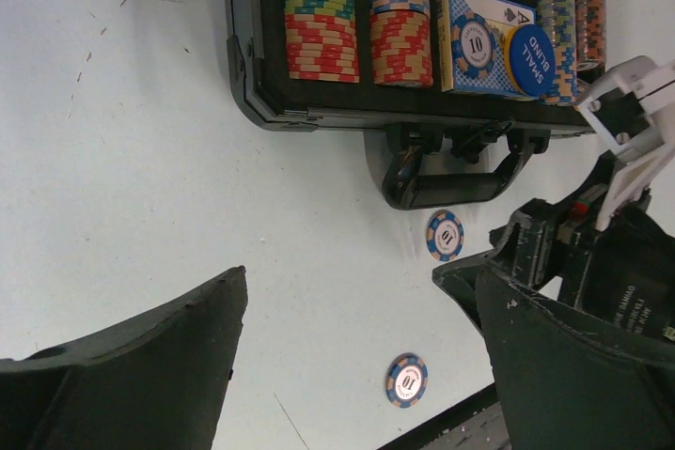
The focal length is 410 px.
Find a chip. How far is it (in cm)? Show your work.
Pixel: (406, 375)
Edge pixels: (402, 408), (411, 354)
Apparent size = √((411 − 402)² + (408 − 354)²) = 55 px
Real size ≈ 4.2 cm
Distance = focal length × real size ÷ apparent size = 410 × 4.2 ÷ 55 = 31.3 cm
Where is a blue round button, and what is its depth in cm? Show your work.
Pixel: (528, 43)
Edge pixels: (530, 24), (530, 95)
Apparent size = 95 − 24 = 71 px
Real size ≈ 4.9 cm
Distance = focal length × real size ÷ apparent size = 410 × 4.9 ÷ 71 = 28.3 cm
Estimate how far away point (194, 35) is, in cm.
22.3
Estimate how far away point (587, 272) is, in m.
0.21
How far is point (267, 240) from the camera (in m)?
0.25
